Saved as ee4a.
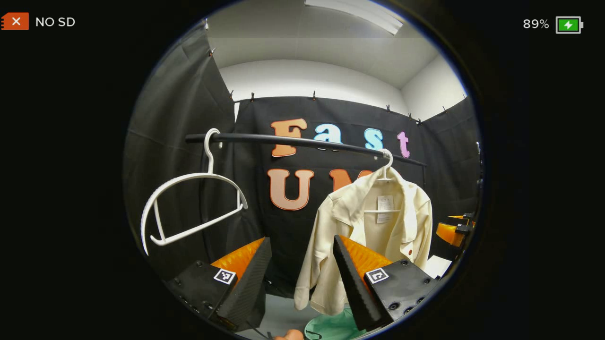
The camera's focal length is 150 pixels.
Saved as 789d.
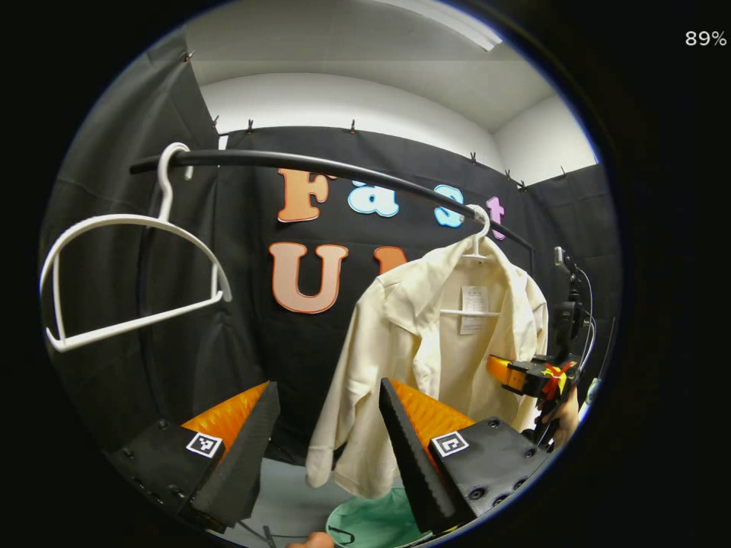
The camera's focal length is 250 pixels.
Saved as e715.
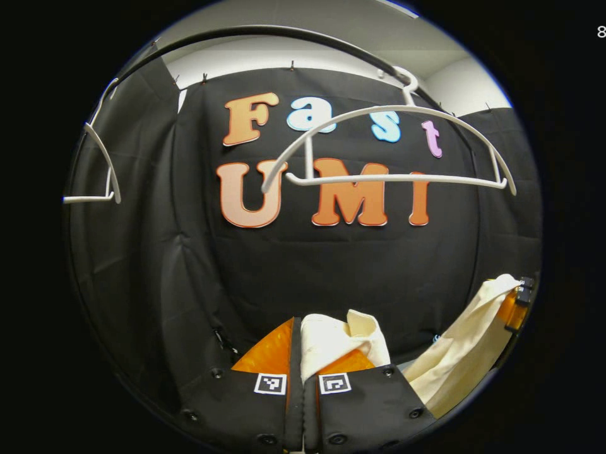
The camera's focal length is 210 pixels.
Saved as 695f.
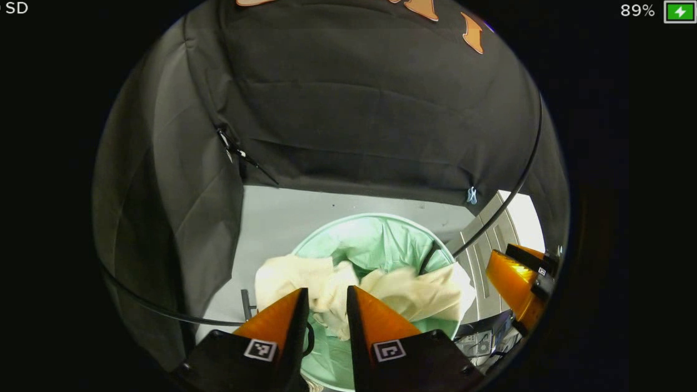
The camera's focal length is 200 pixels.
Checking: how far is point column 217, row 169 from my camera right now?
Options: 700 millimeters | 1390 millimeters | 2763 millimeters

700 millimeters

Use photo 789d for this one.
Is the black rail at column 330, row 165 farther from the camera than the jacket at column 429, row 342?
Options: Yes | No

No

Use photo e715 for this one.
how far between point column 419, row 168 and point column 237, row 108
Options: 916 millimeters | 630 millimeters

916 millimeters

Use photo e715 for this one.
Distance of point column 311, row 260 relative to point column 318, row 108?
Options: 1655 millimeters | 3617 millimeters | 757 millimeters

757 millimeters

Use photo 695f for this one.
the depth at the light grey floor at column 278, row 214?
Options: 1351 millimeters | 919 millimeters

919 millimeters

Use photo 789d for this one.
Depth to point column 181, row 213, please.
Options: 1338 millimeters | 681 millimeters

681 millimeters

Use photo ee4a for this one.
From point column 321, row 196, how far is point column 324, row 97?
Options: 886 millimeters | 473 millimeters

886 millimeters

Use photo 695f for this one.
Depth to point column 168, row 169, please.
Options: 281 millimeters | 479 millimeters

479 millimeters

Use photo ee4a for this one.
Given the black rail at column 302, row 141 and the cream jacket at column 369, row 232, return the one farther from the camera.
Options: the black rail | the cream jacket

the cream jacket

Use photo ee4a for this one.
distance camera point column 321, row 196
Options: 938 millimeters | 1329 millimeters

938 millimeters

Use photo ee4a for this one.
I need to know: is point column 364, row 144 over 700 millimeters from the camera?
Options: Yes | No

Yes

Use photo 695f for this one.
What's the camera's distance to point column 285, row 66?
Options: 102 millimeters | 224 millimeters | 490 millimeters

490 millimeters

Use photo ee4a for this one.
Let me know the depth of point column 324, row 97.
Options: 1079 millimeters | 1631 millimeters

1079 millimeters

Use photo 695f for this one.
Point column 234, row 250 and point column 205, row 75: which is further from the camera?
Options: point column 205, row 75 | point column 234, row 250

point column 234, row 250

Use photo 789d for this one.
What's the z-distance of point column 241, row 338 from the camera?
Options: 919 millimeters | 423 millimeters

919 millimeters

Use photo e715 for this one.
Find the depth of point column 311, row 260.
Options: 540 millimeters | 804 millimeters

804 millimeters

